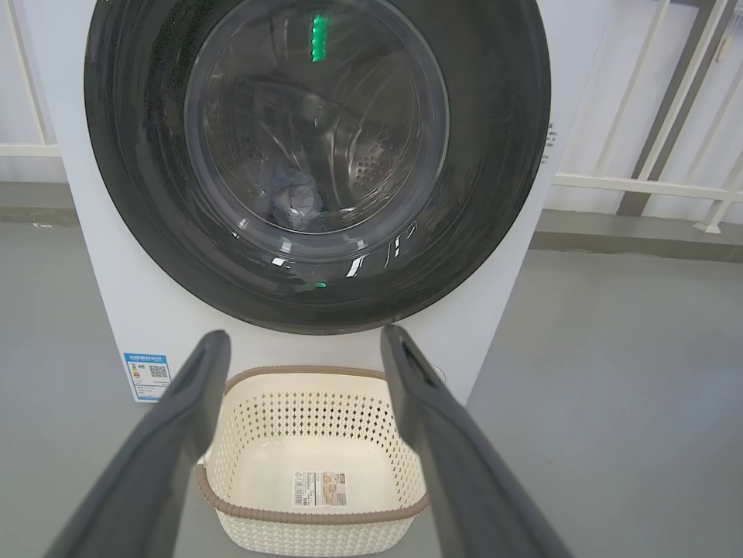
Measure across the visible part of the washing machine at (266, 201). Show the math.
Physical span ≈ 55.4 cm
Edge pixels: (74, 201), (542, 201)
Span in the image = 542 - 74 = 468 px
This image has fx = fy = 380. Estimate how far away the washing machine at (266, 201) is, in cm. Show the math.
Depth = focal length * physical span / span in the image = 380 * 55.4 / 468 = 45.0 cm
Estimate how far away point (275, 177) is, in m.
0.450
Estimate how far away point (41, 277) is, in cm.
94.2
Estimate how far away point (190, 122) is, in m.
0.407
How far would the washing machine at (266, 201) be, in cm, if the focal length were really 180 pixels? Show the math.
Depth = focal length * physical span / span in the image = 180 * 55.4 / 468 = 21.3 cm
